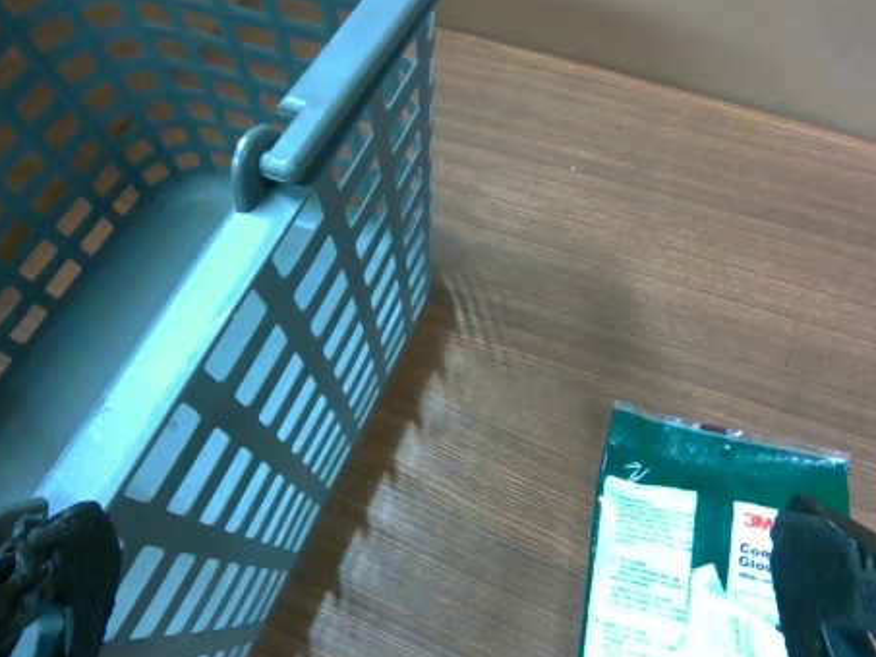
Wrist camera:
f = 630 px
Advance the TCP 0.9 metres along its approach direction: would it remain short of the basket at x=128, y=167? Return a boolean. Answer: false
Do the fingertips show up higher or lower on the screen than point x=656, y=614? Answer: higher
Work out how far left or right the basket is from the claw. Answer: left by 0.226 metres
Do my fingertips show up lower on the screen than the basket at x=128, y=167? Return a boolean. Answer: true
